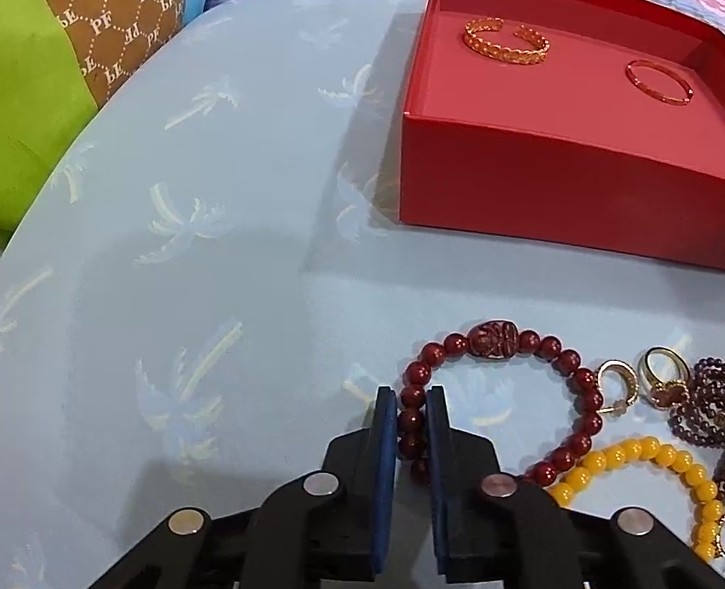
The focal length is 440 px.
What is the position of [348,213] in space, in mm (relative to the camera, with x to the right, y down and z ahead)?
(-6, -32, 172)

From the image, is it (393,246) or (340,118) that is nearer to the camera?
(393,246)

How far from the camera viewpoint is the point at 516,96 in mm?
218

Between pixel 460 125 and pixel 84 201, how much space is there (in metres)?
0.178

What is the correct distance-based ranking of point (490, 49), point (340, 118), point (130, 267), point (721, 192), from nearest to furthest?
point (721, 192), point (130, 267), point (340, 118), point (490, 49)

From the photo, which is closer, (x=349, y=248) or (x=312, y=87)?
(x=349, y=248)

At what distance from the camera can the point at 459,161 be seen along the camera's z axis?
135 mm

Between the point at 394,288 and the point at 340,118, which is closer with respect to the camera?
the point at 394,288

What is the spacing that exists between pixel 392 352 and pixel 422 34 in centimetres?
13.0

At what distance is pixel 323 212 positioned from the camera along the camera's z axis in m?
0.173

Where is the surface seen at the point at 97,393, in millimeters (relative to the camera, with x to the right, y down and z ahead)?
(-94, 35, 133)

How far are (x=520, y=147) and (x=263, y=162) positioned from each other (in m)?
0.116

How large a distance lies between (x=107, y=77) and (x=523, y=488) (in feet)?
1.067

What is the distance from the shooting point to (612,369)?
13.2 cm

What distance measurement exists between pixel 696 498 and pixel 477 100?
21.2cm

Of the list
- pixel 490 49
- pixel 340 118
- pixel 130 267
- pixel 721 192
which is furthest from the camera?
pixel 490 49

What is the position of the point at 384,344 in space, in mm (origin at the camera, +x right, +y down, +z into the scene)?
(7, 16, 142)

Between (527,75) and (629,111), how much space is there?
6.8 cm

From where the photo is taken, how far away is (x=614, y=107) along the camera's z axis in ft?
0.712

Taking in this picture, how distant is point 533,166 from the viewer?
0.129m

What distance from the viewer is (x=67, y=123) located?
21.7cm

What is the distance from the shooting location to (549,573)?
0.049 meters

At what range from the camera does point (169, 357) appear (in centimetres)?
14.0
